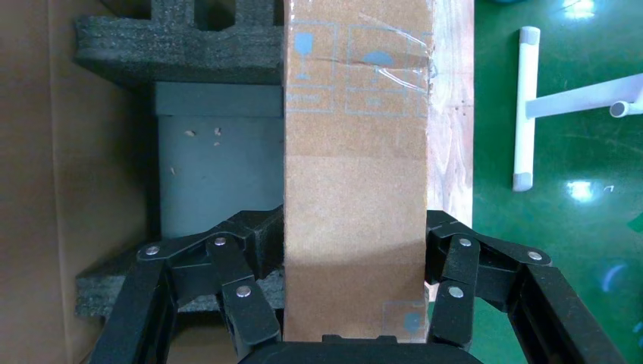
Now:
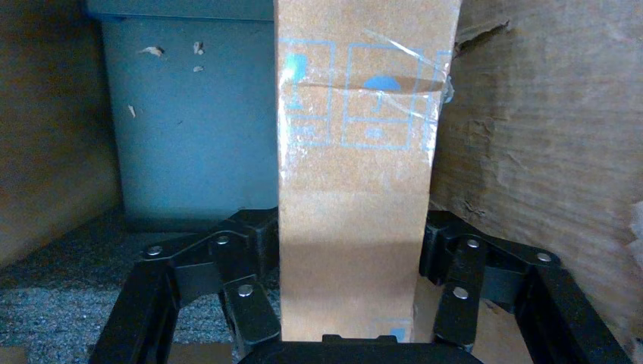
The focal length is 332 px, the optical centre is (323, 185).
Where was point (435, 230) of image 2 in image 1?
on the gripper
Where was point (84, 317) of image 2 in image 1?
hidden
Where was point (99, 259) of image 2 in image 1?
hidden
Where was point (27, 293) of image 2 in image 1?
[115, 281]
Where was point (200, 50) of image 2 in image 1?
[219, 132]
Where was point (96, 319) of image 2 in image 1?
hidden
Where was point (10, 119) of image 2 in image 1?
[104, 177]
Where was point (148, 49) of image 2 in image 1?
[186, 132]
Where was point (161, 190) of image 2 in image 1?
[188, 223]
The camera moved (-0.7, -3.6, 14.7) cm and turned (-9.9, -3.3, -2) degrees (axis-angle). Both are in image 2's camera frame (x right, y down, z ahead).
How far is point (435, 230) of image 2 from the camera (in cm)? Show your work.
Match in image 1: it moves with the camera, so can't triangulate
Depth ≈ 12.2 cm
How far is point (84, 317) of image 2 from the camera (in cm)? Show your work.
Match in image 1: hidden, so can't triangulate
Depth ≈ 20.8 cm
